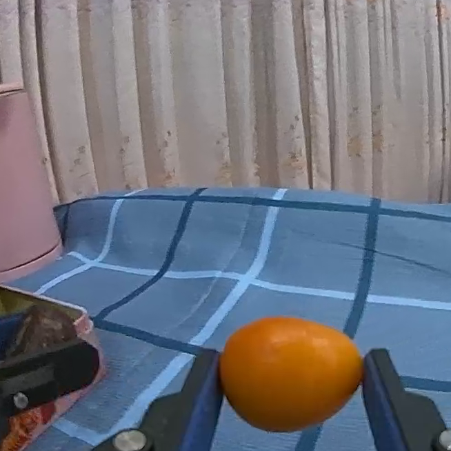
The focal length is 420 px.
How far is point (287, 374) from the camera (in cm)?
10.8
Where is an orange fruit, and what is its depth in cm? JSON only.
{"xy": [291, 374], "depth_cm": 10.8}
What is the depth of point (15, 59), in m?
0.82
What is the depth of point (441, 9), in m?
1.96
